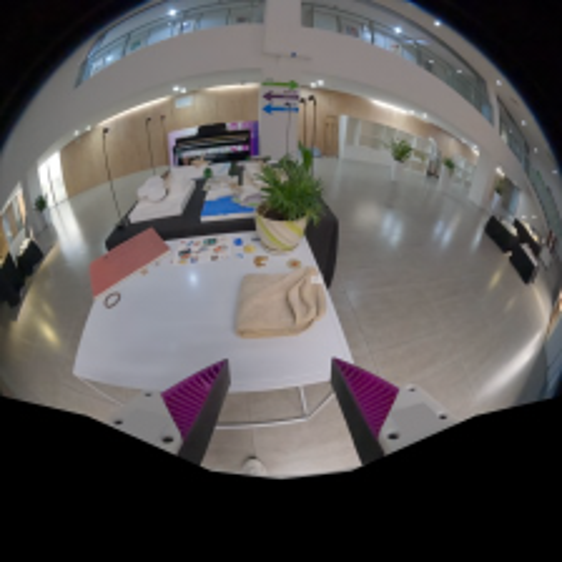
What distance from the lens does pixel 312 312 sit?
540 mm

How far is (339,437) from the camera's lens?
96.3cm

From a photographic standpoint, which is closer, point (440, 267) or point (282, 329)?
point (282, 329)

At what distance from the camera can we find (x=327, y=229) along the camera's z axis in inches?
40.53

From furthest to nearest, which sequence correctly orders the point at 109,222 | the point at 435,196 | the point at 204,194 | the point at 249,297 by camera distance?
the point at 435,196 → the point at 109,222 → the point at 204,194 → the point at 249,297

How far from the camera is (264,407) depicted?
3.609ft

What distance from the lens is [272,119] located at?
112.46 inches

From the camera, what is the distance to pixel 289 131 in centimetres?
305.4

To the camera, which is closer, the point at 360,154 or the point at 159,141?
the point at 159,141

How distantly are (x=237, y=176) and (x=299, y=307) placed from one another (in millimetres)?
1285

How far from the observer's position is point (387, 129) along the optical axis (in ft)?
14.606

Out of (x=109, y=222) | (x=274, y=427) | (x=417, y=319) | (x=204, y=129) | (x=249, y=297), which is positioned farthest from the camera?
(x=204, y=129)

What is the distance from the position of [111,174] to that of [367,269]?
269.51 inches

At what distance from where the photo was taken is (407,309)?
164.4 centimetres

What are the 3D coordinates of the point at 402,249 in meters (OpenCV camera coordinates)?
(1.413, -0.357, 2.269)

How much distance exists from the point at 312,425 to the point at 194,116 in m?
6.171

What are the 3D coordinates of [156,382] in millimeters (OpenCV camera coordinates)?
(-299, 245, 421)

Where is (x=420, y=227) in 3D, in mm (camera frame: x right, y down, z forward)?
(2081, -797, 2746)

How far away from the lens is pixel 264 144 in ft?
10.485

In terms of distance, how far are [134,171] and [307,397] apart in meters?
6.588

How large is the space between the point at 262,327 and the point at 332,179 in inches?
158.05

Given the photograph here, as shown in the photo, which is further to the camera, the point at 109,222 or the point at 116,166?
the point at 116,166

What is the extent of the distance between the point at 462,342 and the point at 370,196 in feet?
9.113
